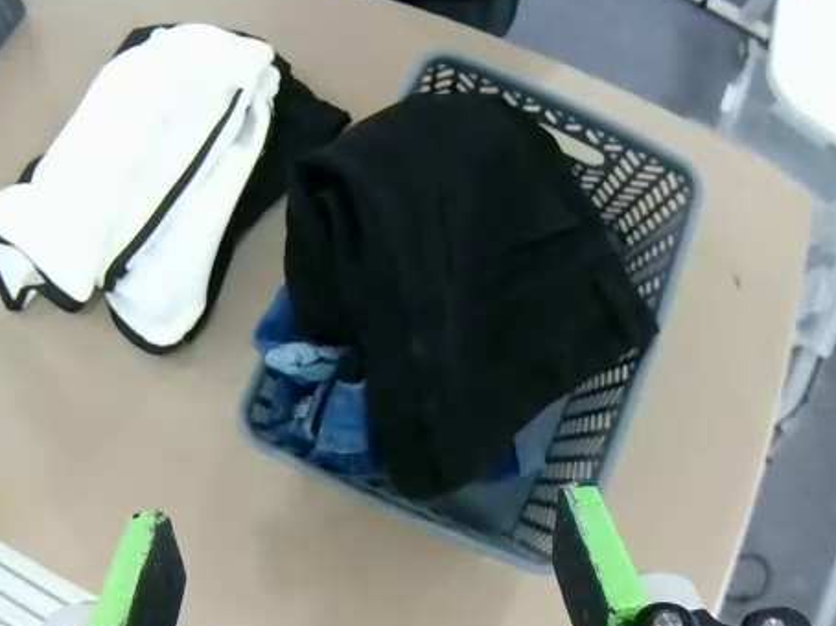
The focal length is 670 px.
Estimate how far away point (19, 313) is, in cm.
51.2
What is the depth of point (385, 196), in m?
0.319
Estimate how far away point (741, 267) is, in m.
0.566
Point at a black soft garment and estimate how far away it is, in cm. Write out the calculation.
Position in the image: (453, 255)
Endpoints: (360, 123), (535, 412)
Size in the image = √((535 - 360)² + (412 - 123)²) = 338 px
True size ≈ 19.8 cm
Depth = focal length · true size / size in the image = 670 · 19.8 / 338 = 39.2 cm
